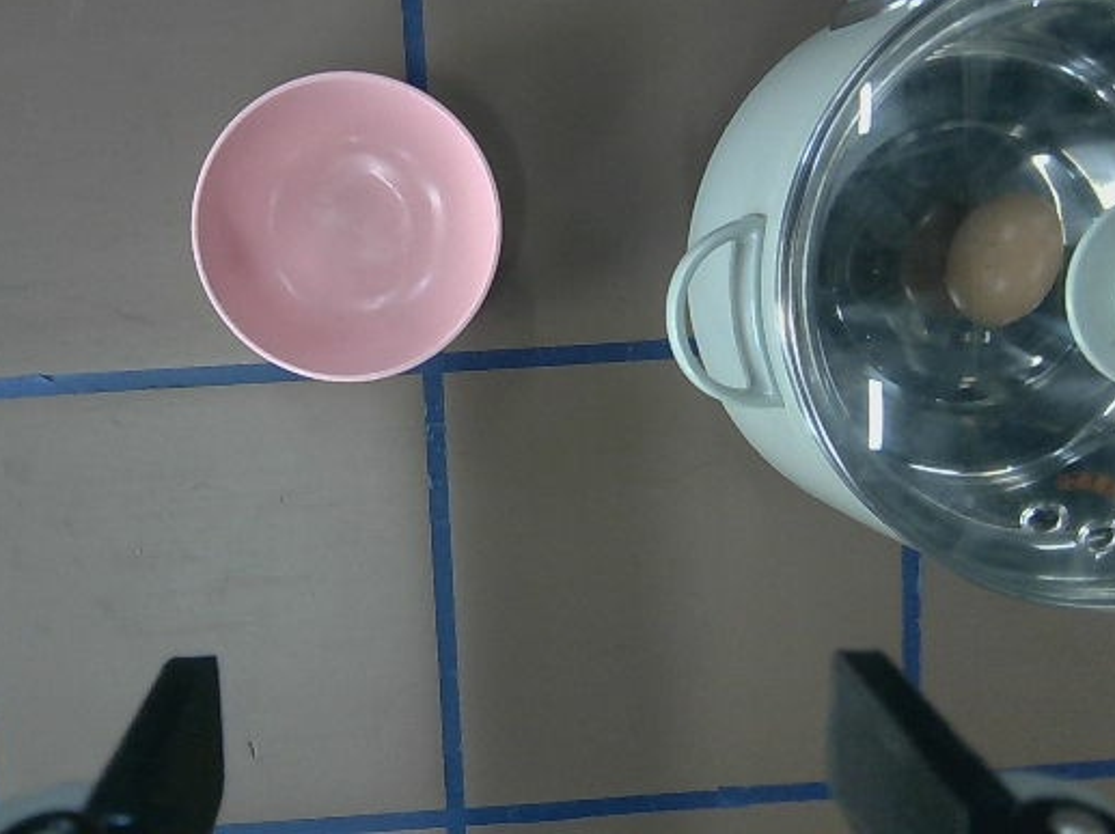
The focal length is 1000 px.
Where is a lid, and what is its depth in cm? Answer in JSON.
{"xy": [960, 188], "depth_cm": 44.3}
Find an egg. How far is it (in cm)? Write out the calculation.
Pixel: (1003, 263)
Edges: (1003, 197), (1003, 324)
Span in the image = 324 - 197 = 127 px
Actual span ≈ 5.5 cm
Distance from the camera = focal length * actual span / span in the image = 1000 * 5.5 / 127 = 43.3 cm
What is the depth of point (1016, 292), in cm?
42.3
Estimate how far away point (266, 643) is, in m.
0.504
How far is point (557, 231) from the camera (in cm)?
49.0
